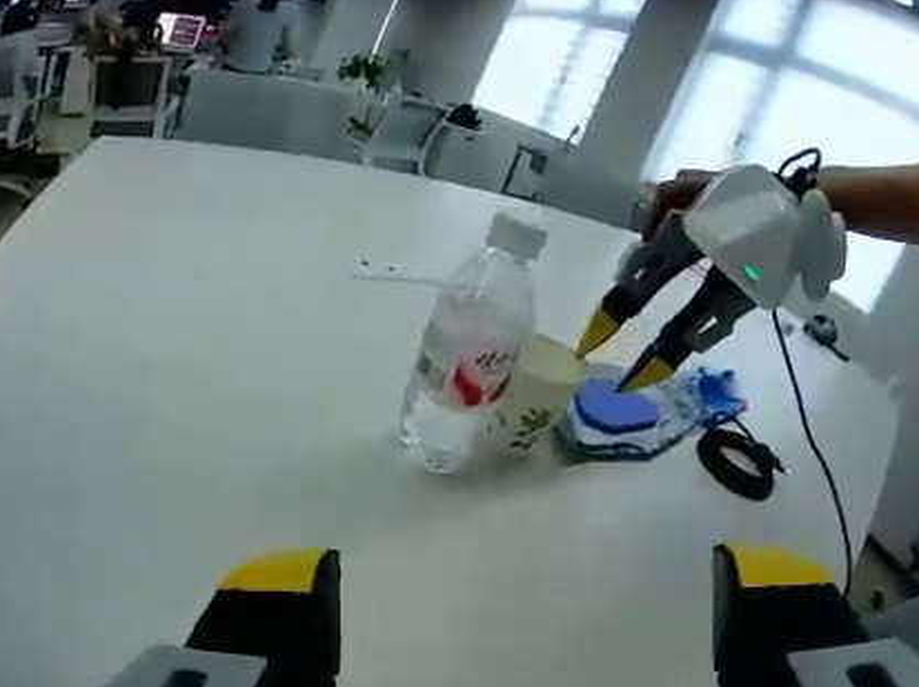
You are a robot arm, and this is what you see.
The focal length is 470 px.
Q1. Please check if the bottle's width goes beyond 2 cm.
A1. Yep

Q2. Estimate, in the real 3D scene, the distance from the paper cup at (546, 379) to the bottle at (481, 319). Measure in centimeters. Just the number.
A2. 8.0

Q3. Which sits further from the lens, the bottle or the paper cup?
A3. paper cup

